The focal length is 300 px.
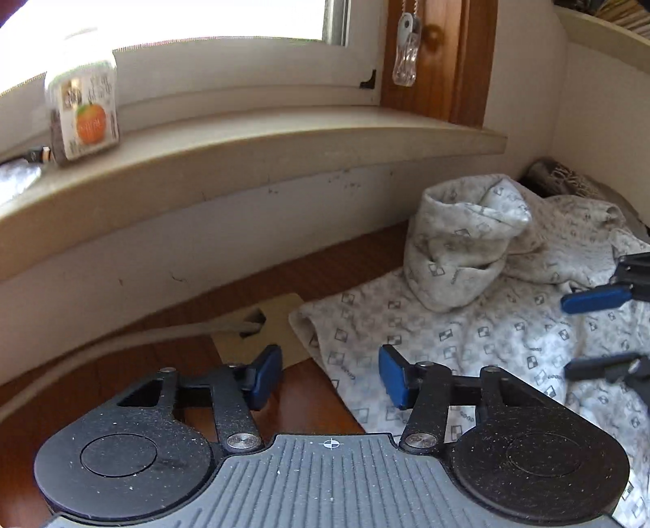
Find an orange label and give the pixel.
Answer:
[83,118]

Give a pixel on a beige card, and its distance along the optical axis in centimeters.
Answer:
(268, 333), 19.0 centimeters

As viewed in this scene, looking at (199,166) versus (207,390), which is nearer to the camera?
(207,390)

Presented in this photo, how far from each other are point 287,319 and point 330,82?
0.851ft

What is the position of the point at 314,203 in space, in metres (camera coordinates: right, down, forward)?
(-0.015, -0.061, 0.242)

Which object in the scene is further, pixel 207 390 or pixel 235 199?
pixel 235 199

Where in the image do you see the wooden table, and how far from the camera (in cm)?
(134,366), 15.5 cm

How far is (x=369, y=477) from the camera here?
0.169 feet

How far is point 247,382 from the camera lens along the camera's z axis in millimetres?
102

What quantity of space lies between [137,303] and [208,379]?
0.13m

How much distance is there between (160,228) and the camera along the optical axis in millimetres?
168

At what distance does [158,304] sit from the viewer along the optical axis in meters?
0.19

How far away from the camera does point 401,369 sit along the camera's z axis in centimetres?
11.0

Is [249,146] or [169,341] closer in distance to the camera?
[249,146]

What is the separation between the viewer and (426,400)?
80mm

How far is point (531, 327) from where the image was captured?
0.19 meters

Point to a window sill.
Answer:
[284,142]

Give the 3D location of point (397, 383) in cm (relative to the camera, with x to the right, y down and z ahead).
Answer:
(2.4, 3.9, 11.1)

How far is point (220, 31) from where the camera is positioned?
0.691ft

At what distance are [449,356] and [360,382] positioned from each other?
5.8 centimetres

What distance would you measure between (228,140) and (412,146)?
14.7cm
